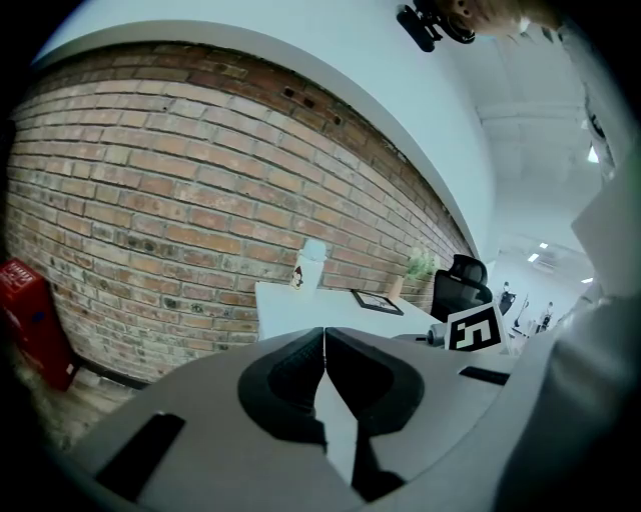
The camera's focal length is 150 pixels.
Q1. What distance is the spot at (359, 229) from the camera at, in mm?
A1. 600 millimetres

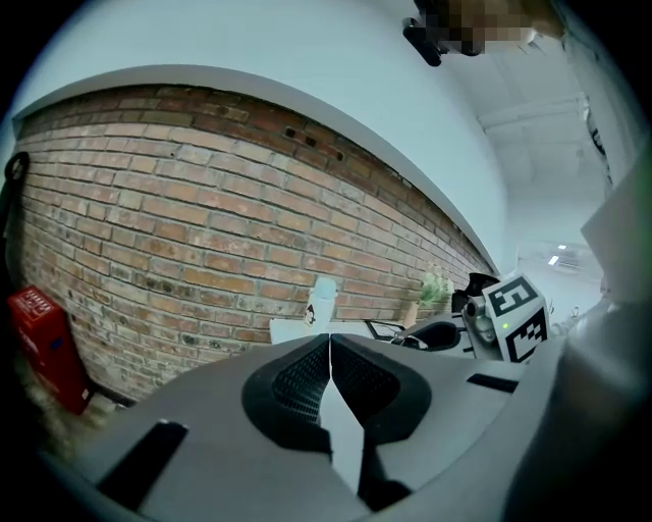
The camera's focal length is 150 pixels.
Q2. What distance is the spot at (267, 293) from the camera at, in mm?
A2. 470 millimetres

